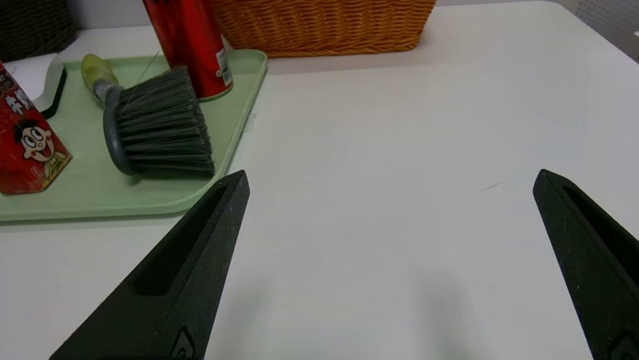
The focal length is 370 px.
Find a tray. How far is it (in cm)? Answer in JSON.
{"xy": [93, 192], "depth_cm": 27.3}
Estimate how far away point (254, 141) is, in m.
0.313
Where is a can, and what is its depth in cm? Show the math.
Position in the image: (178, 7)
Opposite edges: (162, 49), (217, 27)
Span in the image = sqrt((217 - 162)^2 + (49 - 27)^2) = 59 px
True span: about 5.5 cm
Distance = focal length * true span / span in the image = 370 * 5.5 / 59 = 34.5 cm
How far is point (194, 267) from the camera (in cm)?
8.5
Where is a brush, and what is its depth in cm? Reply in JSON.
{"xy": [155, 128], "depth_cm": 24.9}
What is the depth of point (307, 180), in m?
0.271
